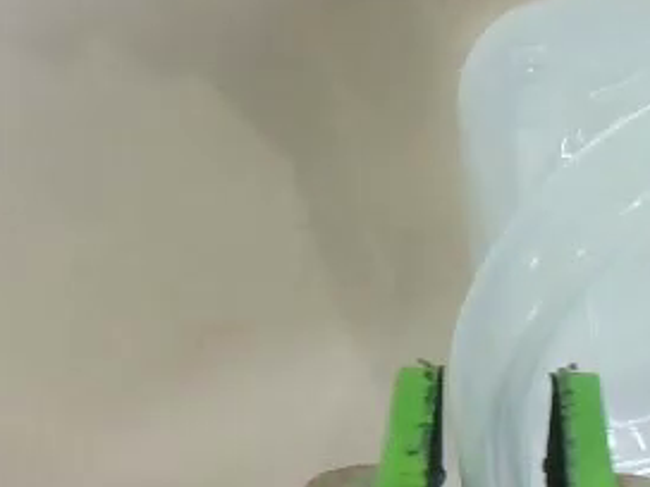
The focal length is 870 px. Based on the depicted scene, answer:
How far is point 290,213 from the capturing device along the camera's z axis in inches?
7.70

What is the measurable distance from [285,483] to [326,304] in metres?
0.066

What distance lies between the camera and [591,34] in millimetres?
176

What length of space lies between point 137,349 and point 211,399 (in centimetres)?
2.5

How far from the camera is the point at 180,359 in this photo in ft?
0.710

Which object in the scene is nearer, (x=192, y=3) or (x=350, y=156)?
(x=192, y=3)

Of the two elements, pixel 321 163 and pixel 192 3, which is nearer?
pixel 192 3

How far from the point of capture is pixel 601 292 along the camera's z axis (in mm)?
215

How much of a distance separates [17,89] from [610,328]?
15.9 cm

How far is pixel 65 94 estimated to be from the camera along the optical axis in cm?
17.5

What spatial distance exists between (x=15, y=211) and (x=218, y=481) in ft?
0.327

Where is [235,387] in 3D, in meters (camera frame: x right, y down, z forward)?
(-0.024, 0.037, 0.223)

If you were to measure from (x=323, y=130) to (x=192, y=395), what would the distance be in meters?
0.082

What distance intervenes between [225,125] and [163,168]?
0.017 meters

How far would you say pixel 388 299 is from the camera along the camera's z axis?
0.212 meters

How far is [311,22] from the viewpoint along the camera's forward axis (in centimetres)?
17.1

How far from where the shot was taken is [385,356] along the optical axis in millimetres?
222

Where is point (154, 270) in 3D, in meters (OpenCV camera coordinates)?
(-0.040, 0.007, 0.201)

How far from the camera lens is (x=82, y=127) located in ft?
0.588

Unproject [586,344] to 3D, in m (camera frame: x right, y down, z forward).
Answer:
(0.069, 0.028, 0.223)
